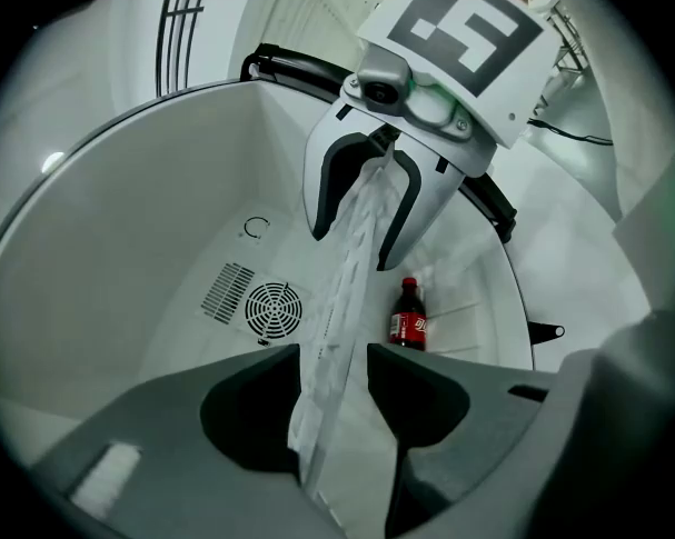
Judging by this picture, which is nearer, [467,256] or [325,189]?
[325,189]

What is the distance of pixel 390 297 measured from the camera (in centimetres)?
31.5

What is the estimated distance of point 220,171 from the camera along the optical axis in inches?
6.82

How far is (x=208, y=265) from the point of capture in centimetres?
21.9

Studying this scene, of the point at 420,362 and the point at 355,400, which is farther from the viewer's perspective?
the point at 355,400

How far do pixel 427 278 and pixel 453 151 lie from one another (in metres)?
0.274

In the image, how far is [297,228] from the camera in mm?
306

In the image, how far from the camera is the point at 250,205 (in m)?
0.286

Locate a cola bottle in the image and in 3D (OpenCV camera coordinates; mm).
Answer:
(406, 318), at (112, 80, 255)

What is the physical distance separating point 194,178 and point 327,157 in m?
0.151

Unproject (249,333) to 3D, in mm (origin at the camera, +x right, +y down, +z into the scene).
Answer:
(-119, 88, 205)

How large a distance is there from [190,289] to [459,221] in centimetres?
42.1

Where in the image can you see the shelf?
(348, 283)

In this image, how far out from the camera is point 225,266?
0.230 meters

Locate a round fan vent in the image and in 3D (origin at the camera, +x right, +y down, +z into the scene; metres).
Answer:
(274, 311), at (-0.089, 0.059, 0.224)

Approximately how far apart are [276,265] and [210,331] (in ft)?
0.452

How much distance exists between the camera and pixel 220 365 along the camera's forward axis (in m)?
0.057

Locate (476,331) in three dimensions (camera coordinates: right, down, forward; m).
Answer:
(0.186, 0.084, 0.179)

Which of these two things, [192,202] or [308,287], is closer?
[192,202]

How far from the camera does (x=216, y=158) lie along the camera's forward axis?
151 millimetres
